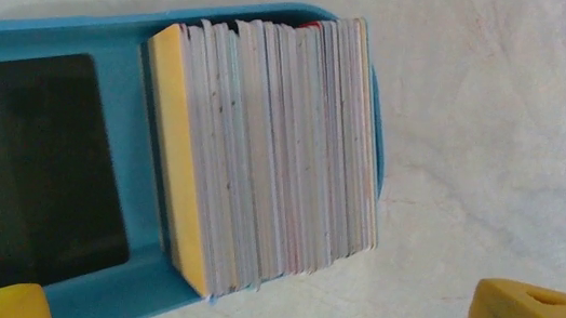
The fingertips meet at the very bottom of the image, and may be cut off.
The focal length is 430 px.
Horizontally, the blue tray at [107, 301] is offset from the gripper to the left.
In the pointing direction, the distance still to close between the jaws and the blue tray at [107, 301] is 4.4 cm.
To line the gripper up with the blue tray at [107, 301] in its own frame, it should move 5.4 cm left and 4.5 cm down.
